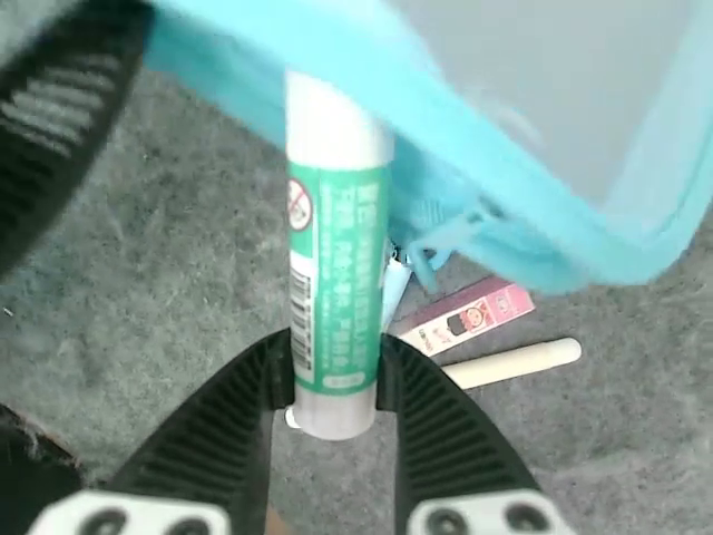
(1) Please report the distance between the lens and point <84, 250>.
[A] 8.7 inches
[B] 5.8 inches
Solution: [A]
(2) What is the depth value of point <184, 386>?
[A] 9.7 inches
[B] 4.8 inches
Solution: [A]
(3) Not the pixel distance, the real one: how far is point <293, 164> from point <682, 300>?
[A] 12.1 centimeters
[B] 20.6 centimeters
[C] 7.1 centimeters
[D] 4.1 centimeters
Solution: [B]
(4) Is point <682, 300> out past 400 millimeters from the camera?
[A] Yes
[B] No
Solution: [B]
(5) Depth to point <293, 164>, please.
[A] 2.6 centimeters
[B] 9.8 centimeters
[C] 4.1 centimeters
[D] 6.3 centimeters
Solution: [B]
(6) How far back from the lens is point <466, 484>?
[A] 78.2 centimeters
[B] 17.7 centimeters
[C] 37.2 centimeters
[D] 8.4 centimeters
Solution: [D]
